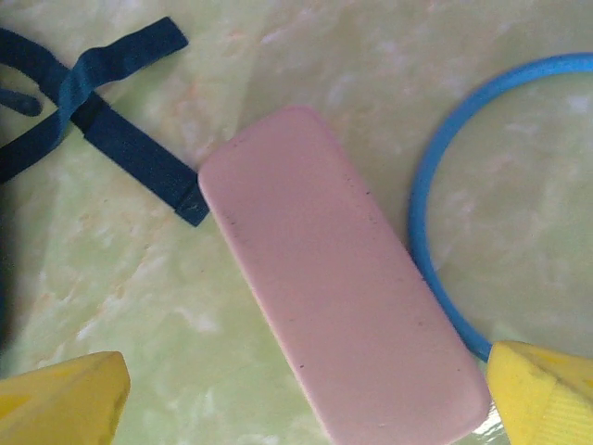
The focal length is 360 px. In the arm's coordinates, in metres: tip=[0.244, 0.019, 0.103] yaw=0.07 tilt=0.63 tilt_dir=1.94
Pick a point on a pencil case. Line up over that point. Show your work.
Pencil case: pixel (338, 315)
Going straight down, the gripper lands at: (336, 332)
Offset right in the picture ≈ 0.001 m
Offset up in the picture ≈ 0.007 m
Picture right, in the arm's axes = (cos(yaw), sin(yaw)) = (cos(0.07), sin(0.07)) = (0.998, 0.070)
Picture up, in the arm's axes = (-sin(yaw), cos(yaw)) = (-0.070, 0.998)
Move = offset right · picture right + offset up · picture up = 0.001 · (0.998, 0.070) + 0.007 · (-0.070, 0.998) = (0.001, 0.007) m
Goal = tip + move = (0.244, 0.019) + (0.001, 0.007) = (0.245, 0.026) m
Length of the move = √(0.001² + 0.007²) = 0.007 m
Already lined up (within 0.02 m)? 0.007 < 0.02, so yes
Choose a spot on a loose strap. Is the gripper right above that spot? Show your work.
Loose strap: pixel (111, 130)
Going straight down, the gripper lands at: (336, 332)
Offset right in the picture ≈ -0.137 m
Offset up in the picture ≈ 0.117 m
Picture right, in the arm's axes = (cos(yaw), sin(yaw)) = (cos(0.07), sin(0.07)) = (0.998, 0.070)
Picture up, in the arm's axes = (-sin(yaw), cos(yaw)) = (-0.070, 0.998)
Move = offset right · picture right + offset up · picture up = -0.137 · (0.998, 0.070) + 0.117 · (-0.070, 0.998) = (-0.145, 0.107) m
Goal = tip + move = (0.244, 0.019) + (-0.145, 0.107) = (0.099, 0.126) m
Length of the move = √((-0.145)² + 0.107²) = 0.180 m
Lined up (within 0.02 m)? 0.180 ≥ 0.02, so no
